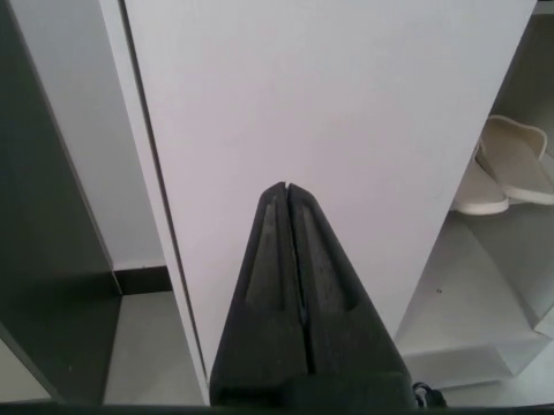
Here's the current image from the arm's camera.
The depth offset of the spot at <466, 238> relative to the spot at <503, 136> is 17 centimeters.
The depth offset of the spot at <150, 379> relative to the spot at <540, 113> is 10 centimeters.
The depth offset of the spot at <416, 318> relative to the spot at <17, 235> is 16 centimeters.
The camera is separated from the white slippers located at <513, 167> by 46 centimeters.
The photo places the spot at <470, 200> at a depth of 42 centimeters.
